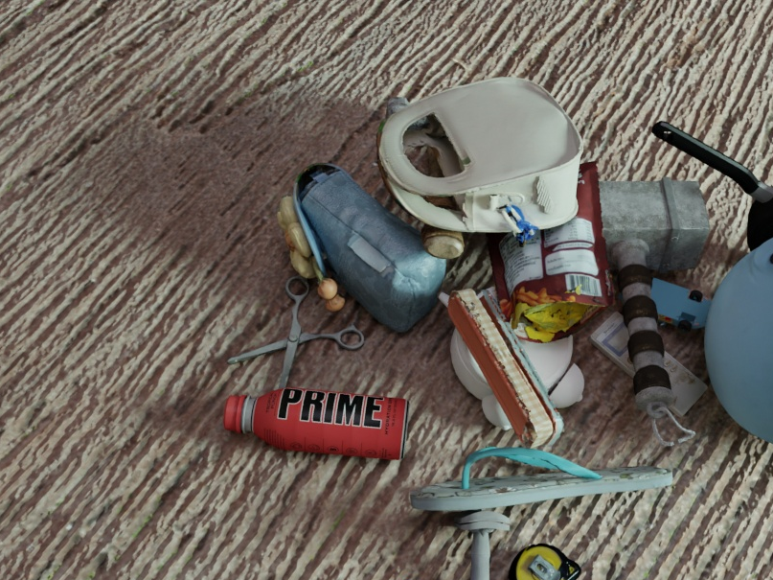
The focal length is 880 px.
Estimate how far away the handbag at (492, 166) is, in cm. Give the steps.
Edges: (377, 157), (580, 157)
Physical size parallel to the image plane ~ 21.0 cm
Size in pixels = 580 - 377 = 203 px
Depth = focal length * physical size / size in pixels = 880 * 21.0 / 203 = 91.0 cm
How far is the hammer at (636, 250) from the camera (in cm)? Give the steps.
Edges: (649, 181), (673, 445)
Physical size parallel to the image plane ~ 28.6 cm
Size in pixels = sqrt((673 - 649)**2 + (445 - 181)**2) = 265 px
Depth = focal length * physical size / size in pixels = 880 * 28.6 / 265 = 95.0 cm
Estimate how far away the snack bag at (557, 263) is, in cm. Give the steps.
Edges: (582, 164), (581, 325)
Physical size parallel to the image plane ~ 16.8 cm
Size in pixels = sqrt((582 - 581)**2 + (325 - 164)**2) = 161 px
Depth = focal length * physical size / size in pixels = 880 * 16.8 / 161 = 91.8 cm
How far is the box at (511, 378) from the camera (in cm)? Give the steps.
Edges: (461, 290), (549, 444)
Physical size parallel to the image plane ~ 17.0 cm
Size in pixels = sqrt((549 - 461)**2 + (444 - 290)**2) = 177 px
Depth = focal length * physical size / size in pixels = 880 * 17.0 / 177 = 84.5 cm
